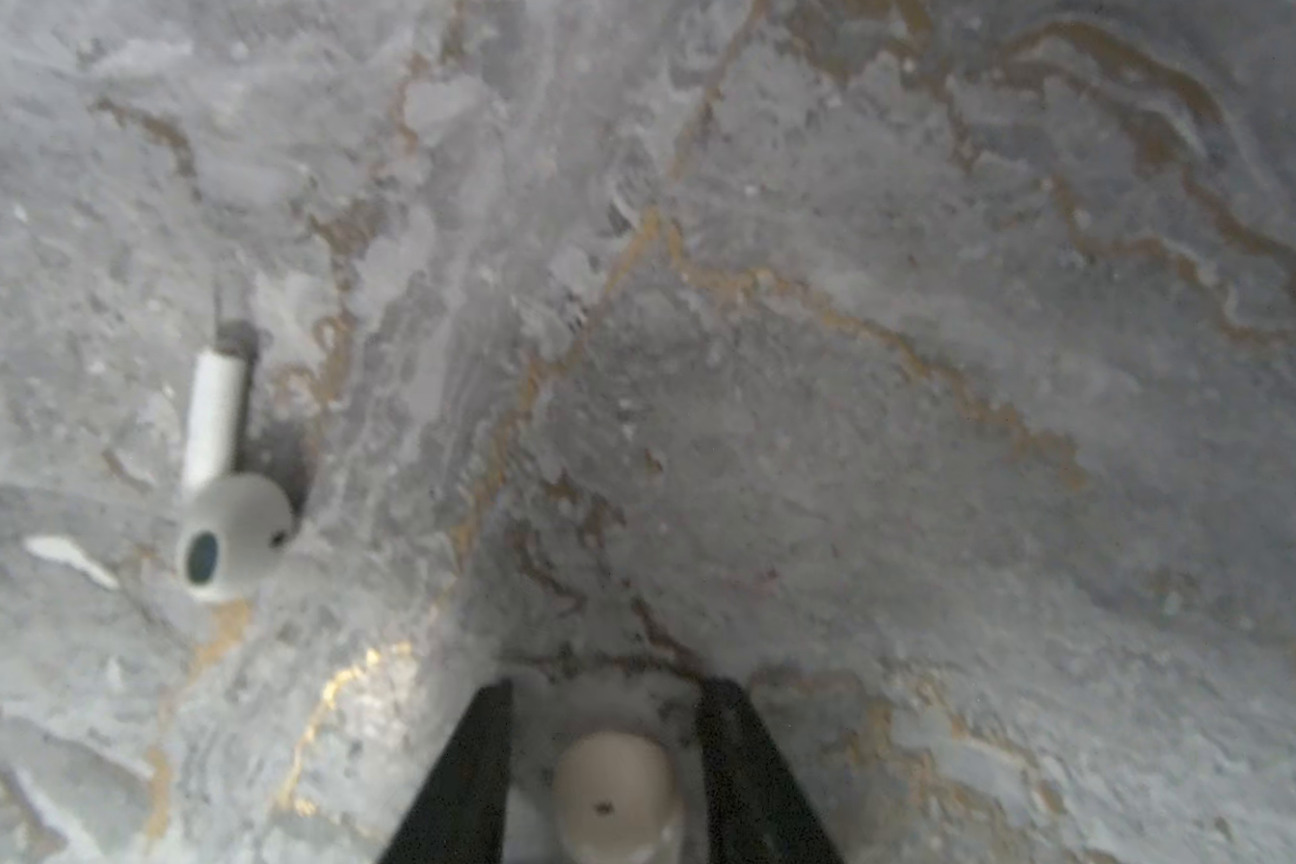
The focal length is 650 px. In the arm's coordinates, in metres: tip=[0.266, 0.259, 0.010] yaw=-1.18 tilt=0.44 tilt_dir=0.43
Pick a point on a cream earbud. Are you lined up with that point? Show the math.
Cream earbud: at (615, 773)
Where the gripper would land: (603, 721)
Offset right in the picture ≈ 0.002 m
Offset up in the picture ≈ -0.005 m
Picture right, in the arm's axes = (cos(yaw), sin(yaw)) = (cos(-1.18), sin(-1.18)) = (0.381, -0.925)
Picture up, in the arm's axes = (-sin(yaw), cos(yaw)) = (0.925, 0.381)
Move = offset right × picture right + offset up × picture up = 0.002 × (0.381, -0.925) + (-0.005) × (0.925, 0.381) = (-0.004, -0.004) m
Target = tip + move = (0.266, 0.259) + (-0.004, -0.004) = (0.262, 0.255) m
Length of the move = √((-0.004)² + (-0.004)²) = 0.006 m
Lined up (within 0.02 m)? 0.006 < 0.02, so yes
